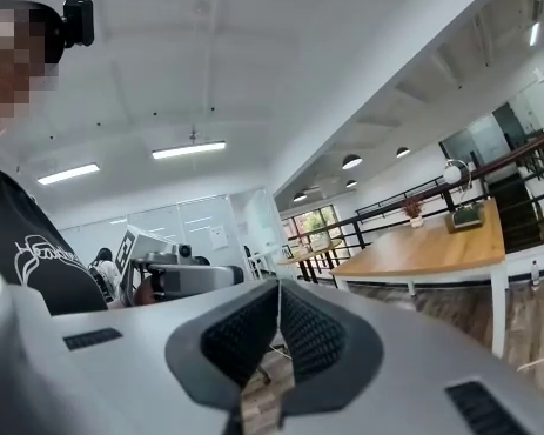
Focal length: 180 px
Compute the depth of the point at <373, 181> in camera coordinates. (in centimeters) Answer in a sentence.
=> The depth of the point at <373, 181> is 725.0 cm.
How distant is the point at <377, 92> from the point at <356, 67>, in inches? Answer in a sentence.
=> The straight-line distance between the point at <356, 67> and the point at <377, 92> is 17.9 in.
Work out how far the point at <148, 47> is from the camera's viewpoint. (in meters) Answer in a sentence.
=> The camera is separated from the point at <148, 47> by 1.486 m.
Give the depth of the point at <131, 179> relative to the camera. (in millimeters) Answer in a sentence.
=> Measured from the camera, the point at <131, 179> is 3215 mm away.
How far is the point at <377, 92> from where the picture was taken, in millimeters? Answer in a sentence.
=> Seen from the camera, the point at <377, 92> lies at a depth of 1452 mm.
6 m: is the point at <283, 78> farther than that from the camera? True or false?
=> false
